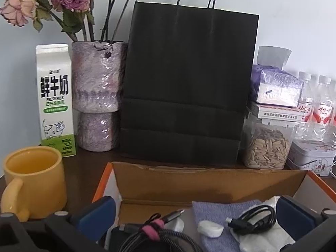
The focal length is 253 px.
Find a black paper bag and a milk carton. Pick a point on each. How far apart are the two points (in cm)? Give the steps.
Black paper bag: at (188, 86), depth ≈ 49.8 cm
Milk carton: at (55, 99), depth ≈ 43.6 cm
Gap across the image ≈ 26.1 cm
Depth gap = 49.8 − 43.6 = 6.2 cm
Straight-line distance = √(gap across the image² + depth gap²) = √(26.1² + 6.2²) = 26.8 cm
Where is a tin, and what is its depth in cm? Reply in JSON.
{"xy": [313, 157], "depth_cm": 52.9}
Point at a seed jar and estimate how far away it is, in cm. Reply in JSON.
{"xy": [267, 144], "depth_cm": 53.0}
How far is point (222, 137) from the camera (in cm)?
52.8
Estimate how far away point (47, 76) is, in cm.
41.0
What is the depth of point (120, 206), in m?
0.36
